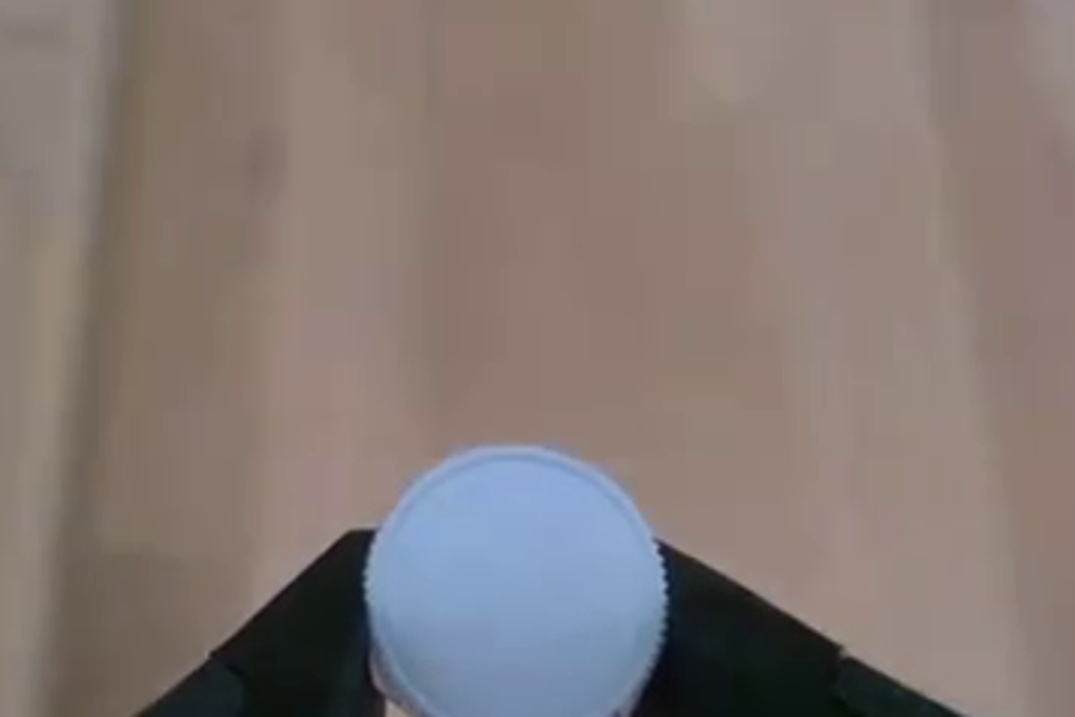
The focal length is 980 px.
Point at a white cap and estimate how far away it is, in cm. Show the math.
Pixel: (513, 570)
Edges: (372, 622), (665, 585)
Size in the image = √((665 - 372)² + (622 - 585)²) = 295 px
Physical size ≈ 2.6 cm
Depth = focal length · physical size / size in the image = 980 · 2.6 / 295 = 8.6 cm
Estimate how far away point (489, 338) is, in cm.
30.2
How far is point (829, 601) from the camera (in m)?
0.29
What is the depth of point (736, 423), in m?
0.31
